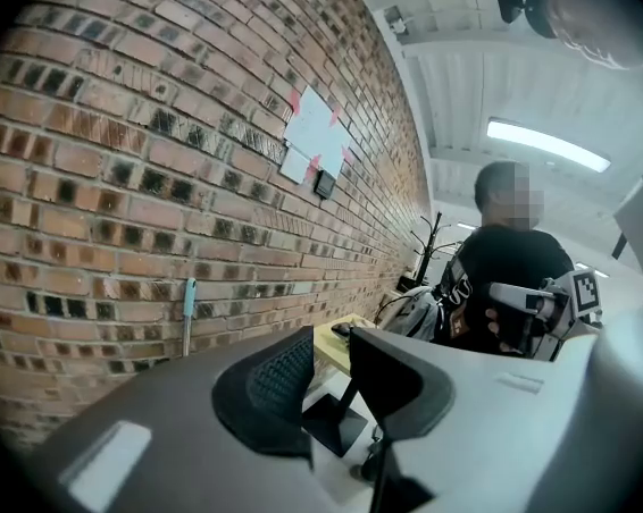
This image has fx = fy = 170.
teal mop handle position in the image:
(189,312)
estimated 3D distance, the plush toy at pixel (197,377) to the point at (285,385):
Plush toy not found.
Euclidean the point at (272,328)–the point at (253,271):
0.29 m.
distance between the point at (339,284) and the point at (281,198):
0.62 m.
